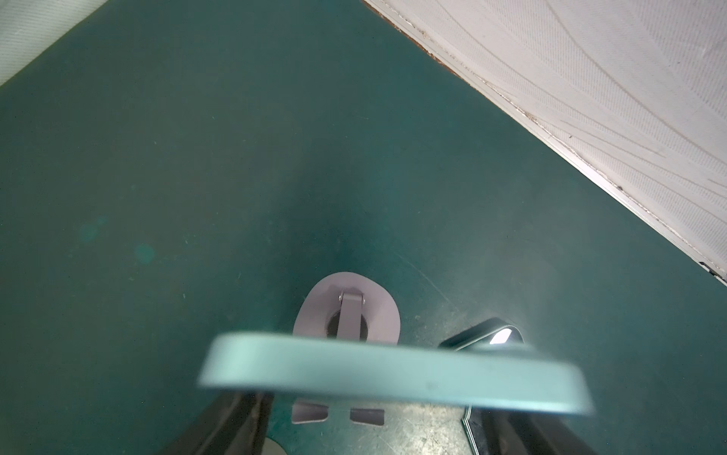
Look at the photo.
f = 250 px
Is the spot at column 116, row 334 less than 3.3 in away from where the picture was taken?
no

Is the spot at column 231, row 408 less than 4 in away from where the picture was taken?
yes

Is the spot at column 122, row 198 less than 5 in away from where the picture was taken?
no

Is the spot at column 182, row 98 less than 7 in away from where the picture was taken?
no

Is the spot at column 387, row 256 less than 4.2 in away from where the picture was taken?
no

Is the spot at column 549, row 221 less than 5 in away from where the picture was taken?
no

